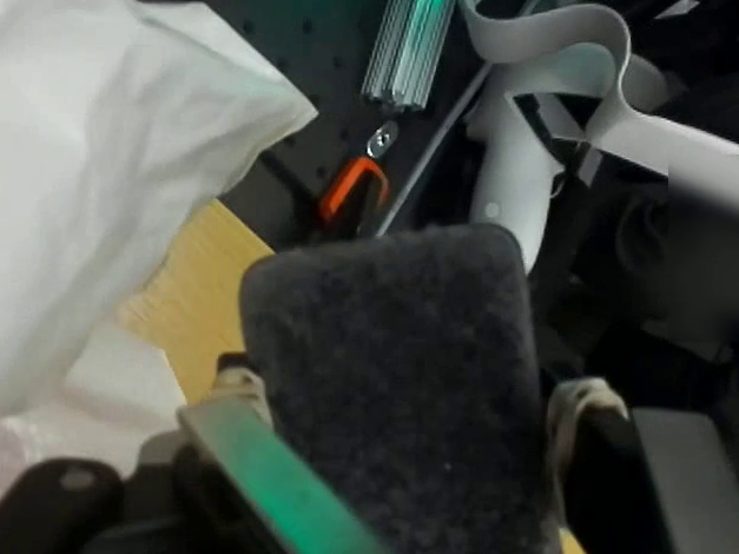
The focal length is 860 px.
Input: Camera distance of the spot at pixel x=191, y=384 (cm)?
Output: about 31.9 centimeters
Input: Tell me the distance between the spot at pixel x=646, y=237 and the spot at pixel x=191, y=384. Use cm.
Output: about 80.9 centimeters
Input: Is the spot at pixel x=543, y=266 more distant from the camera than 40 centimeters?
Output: yes
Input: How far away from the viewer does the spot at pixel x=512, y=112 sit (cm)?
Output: about 48.0 centimeters
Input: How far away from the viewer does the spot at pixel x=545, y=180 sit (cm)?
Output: about 48.9 centimeters
